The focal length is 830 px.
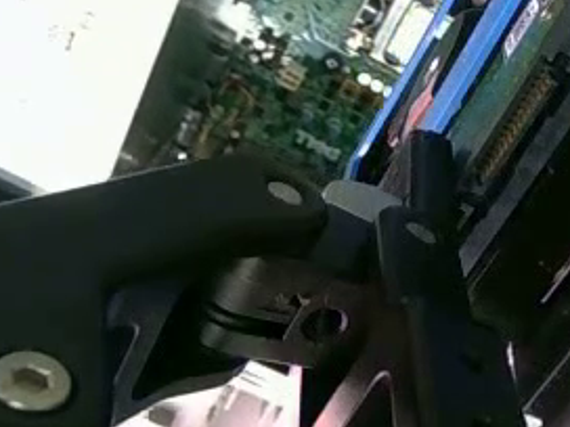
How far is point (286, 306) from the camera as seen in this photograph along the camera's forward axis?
0.112m

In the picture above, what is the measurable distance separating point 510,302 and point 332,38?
321 millimetres

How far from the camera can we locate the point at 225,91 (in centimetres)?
46.5

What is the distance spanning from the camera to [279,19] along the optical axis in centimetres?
44.1

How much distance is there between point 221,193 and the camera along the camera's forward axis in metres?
0.107

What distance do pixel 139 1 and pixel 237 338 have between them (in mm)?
215

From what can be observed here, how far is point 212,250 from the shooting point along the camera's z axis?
9.9 centimetres

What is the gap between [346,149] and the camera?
0.466 meters

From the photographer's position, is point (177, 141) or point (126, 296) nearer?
point (126, 296)

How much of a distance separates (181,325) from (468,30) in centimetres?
9.0

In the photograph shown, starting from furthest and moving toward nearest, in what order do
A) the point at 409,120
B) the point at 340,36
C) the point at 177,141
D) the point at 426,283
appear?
the point at 177,141
the point at 340,36
the point at 409,120
the point at 426,283

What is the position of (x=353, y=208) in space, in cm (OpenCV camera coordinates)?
(1.0, -0.1, 12.6)

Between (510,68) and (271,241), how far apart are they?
0.182 feet

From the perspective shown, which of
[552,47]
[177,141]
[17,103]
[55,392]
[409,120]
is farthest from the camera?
[177,141]

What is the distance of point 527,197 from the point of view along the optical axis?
12.9 cm

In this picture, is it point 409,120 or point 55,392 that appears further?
point 409,120

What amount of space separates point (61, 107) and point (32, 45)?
24 millimetres

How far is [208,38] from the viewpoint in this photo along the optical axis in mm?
424

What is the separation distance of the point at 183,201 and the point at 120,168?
258mm

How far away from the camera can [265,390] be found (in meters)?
0.569

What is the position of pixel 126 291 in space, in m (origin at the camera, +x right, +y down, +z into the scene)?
(-0.016, 0.008, 0.091)

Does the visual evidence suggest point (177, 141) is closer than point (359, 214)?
No

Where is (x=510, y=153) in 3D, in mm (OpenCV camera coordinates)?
(36, -10, 130)
